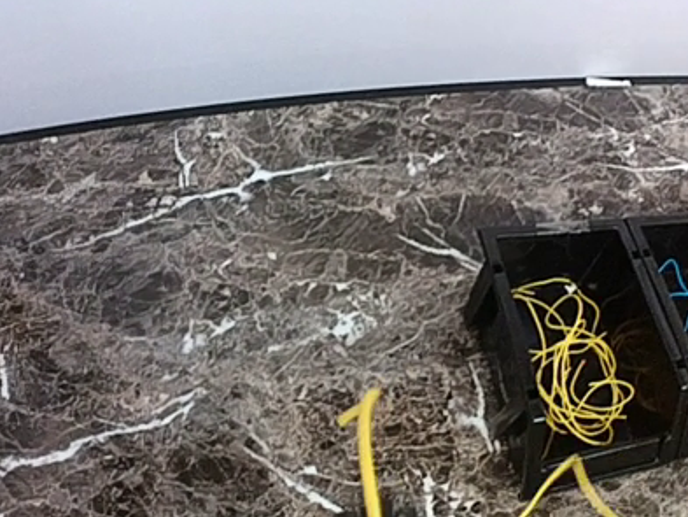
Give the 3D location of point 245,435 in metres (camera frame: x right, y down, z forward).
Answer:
(-0.067, 0.121, 0.395)

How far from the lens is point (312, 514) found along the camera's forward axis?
14.51 inches

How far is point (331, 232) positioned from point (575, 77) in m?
0.39

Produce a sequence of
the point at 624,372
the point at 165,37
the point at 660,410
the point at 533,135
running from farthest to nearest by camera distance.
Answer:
1. the point at 533,135
2. the point at 165,37
3. the point at 624,372
4. the point at 660,410

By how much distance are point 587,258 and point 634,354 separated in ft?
0.28

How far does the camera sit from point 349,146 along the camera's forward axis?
1.800 ft

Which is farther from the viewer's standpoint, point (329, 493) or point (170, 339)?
point (170, 339)

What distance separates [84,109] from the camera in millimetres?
563

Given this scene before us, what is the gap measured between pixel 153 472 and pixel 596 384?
1.051ft

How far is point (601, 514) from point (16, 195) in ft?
1.80

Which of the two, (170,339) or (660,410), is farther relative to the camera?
(170,339)

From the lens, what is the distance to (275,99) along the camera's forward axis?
605mm

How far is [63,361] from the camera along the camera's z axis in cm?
41.2

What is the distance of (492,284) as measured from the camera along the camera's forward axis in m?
0.39

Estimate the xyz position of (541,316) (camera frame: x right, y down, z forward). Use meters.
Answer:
(0.151, 0.046, 0.444)

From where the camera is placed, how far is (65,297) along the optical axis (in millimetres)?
442

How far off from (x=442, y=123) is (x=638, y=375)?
30.5 centimetres

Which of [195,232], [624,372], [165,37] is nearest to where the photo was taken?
[624,372]

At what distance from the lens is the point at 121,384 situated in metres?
0.41

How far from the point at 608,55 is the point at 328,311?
47.3cm

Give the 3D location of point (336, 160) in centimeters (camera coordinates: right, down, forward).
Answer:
(-0.6, -8.8, 53.9)

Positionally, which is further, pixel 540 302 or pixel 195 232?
pixel 195 232

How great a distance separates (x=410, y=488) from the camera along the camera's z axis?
38.1 centimetres
